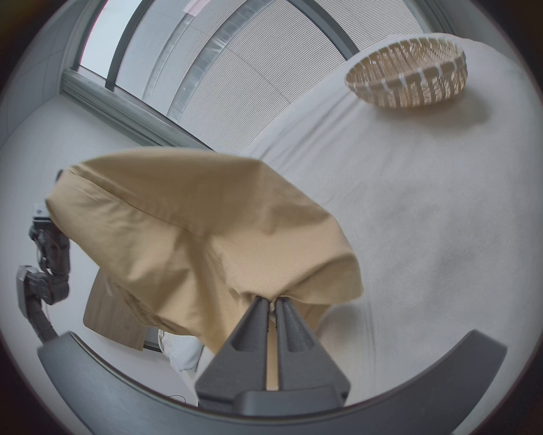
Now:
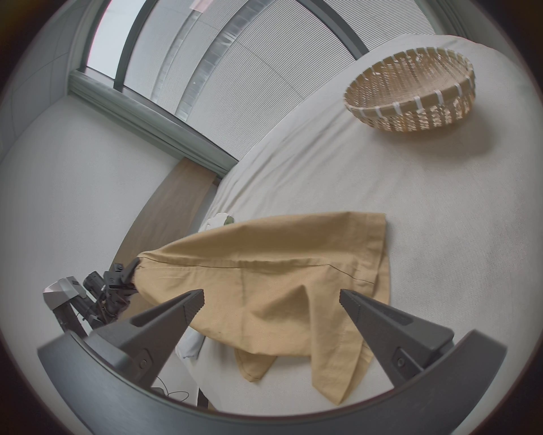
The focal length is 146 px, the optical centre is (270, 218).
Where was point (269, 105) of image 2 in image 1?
[262, 104]
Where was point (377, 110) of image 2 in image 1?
[384, 83]
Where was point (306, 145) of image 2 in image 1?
[306, 134]
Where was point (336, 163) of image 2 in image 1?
[343, 143]
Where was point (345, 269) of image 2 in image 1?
moved
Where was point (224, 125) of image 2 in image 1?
[216, 125]
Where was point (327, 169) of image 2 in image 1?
[334, 150]
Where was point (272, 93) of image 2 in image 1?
[265, 93]
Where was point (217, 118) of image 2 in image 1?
[209, 118]
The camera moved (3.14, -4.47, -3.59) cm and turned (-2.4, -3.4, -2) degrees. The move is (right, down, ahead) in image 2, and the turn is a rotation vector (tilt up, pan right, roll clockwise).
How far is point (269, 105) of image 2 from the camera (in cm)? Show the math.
Match in image 1: (262, 104)
Lens distortion: too large to triangulate
Depth ~ 97.2 cm
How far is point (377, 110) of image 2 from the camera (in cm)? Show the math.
Match in image 1: (384, 83)
Lens distortion: too large to triangulate
Depth ~ 15.0 cm
